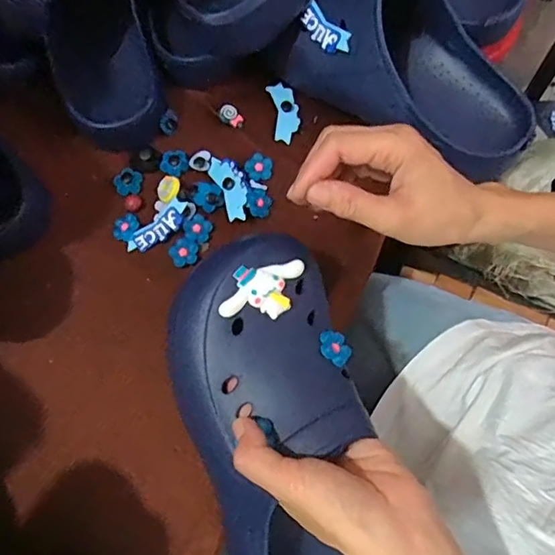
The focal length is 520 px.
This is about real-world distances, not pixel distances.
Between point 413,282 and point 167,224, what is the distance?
28.3cm

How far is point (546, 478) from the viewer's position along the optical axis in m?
0.396

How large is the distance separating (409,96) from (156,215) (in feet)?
0.769

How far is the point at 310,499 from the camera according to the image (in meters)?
0.269

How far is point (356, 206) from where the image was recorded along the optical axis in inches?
12.70

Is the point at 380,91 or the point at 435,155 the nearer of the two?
the point at 435,155

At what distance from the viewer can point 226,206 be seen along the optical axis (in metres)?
0.447

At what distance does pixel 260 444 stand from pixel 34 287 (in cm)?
27.1

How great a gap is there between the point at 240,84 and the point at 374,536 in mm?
403

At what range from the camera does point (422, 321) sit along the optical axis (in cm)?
53.0

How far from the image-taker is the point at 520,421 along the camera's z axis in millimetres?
437

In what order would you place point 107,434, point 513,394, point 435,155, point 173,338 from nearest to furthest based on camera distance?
point 435,155, point 173,338, point 107,434, point 513,394

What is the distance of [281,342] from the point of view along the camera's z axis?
0.340m

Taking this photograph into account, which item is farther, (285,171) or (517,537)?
(285,171)

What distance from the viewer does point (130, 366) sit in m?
0.431

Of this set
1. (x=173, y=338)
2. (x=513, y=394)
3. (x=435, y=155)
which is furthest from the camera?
(x=513, y=394)

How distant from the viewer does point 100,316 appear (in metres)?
0.446

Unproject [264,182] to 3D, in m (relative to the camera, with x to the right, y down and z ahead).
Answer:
(-0.012, -0.084, 0.464)

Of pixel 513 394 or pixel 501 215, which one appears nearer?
pixel 501 215

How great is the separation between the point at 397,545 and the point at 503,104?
36.0 cm

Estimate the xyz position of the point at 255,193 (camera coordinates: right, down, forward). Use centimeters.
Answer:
(-1.9, -7.3, 44.9)

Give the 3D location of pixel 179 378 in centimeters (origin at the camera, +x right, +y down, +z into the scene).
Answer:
(-6.7, 6.9, 35.7)

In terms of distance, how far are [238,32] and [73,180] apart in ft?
0.654
